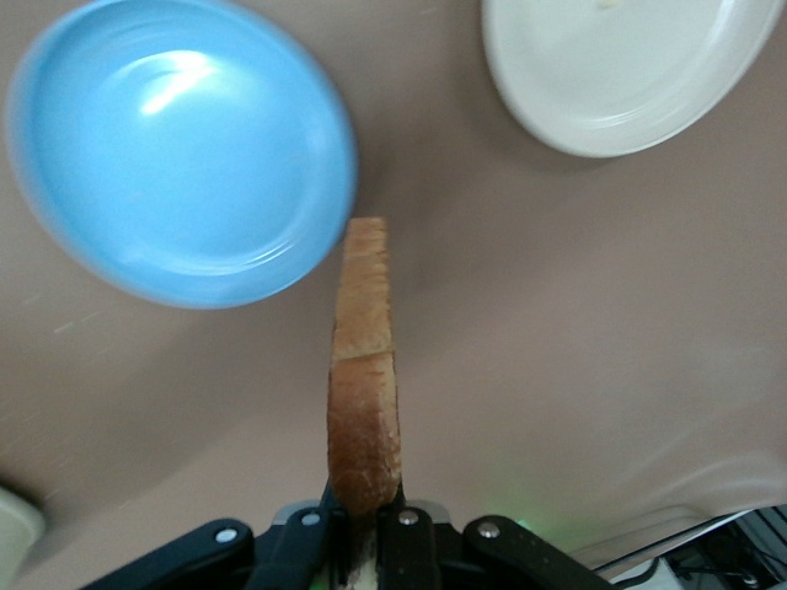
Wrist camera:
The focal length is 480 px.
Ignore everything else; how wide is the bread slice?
About 0.7 inches.
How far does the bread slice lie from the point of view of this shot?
About 4.6 inches.
